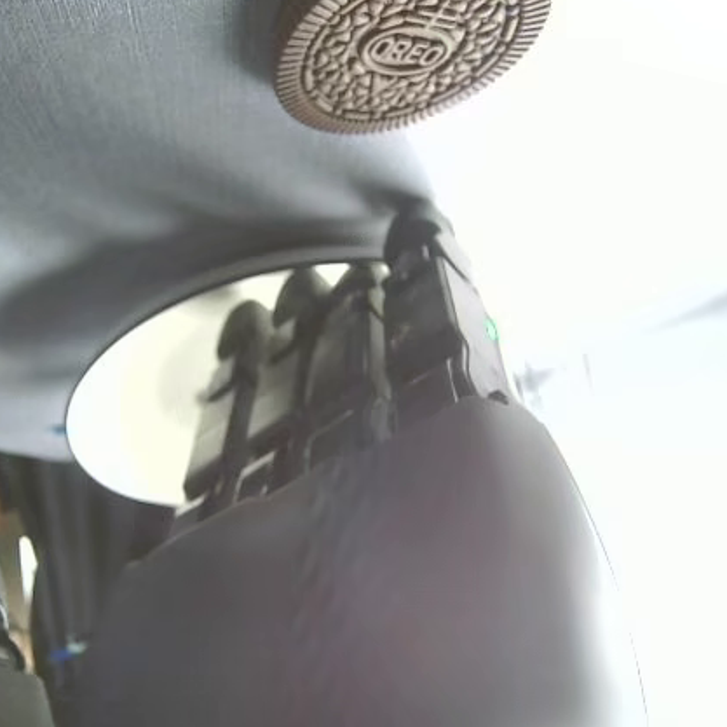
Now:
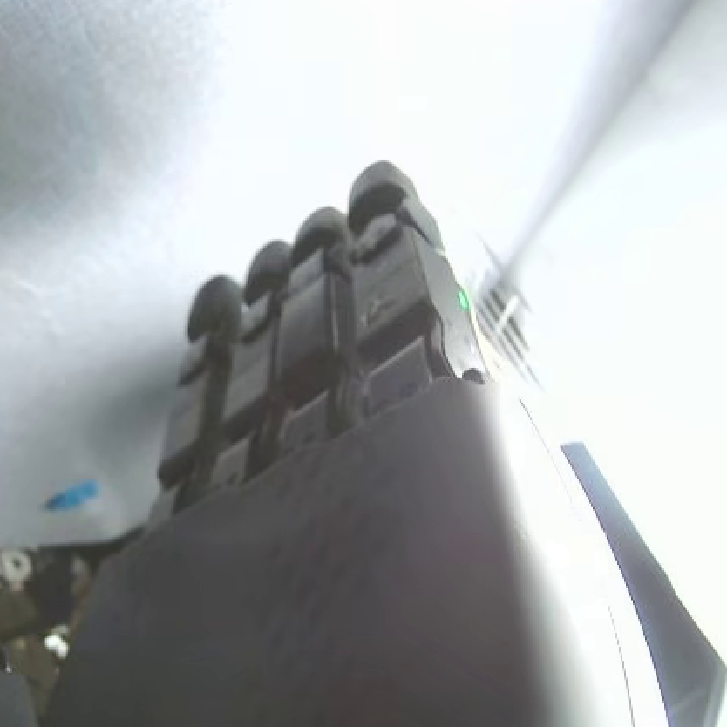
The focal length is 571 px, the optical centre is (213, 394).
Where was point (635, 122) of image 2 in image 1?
out of view
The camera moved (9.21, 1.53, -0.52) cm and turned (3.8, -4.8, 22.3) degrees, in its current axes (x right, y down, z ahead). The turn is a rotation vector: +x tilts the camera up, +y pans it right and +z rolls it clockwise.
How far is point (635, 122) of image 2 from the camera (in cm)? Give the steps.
Match in image 1: out of view, so can't triangulate
Depth ≈ 34.4 cm
